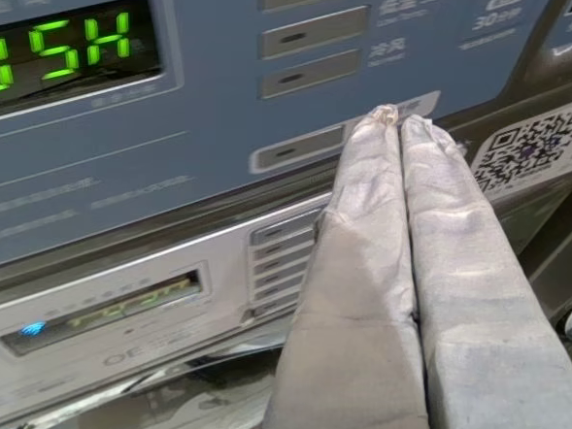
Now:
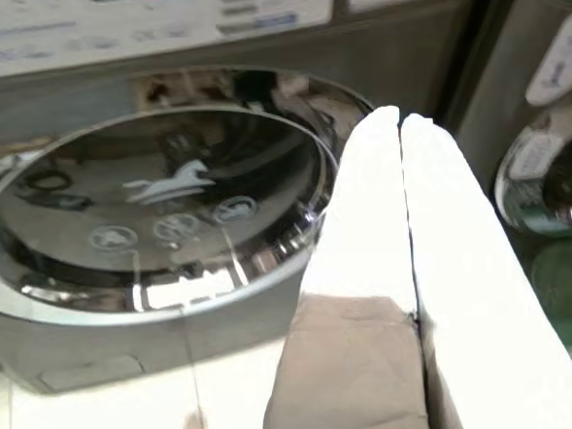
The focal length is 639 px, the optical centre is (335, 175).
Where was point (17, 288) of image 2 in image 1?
out of view
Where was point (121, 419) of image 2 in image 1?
out of view
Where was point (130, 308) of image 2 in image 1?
out of view
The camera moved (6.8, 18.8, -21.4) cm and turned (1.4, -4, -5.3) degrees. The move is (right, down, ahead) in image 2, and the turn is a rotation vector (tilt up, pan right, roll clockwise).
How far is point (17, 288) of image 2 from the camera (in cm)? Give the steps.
In image 1: out of view, so can't triangulate
Depth by eye ≈ 77.4 cm
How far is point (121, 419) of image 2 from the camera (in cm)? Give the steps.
In image 1: out of view, so can't triangulate
Depth by eye ≈ 117.0 cm
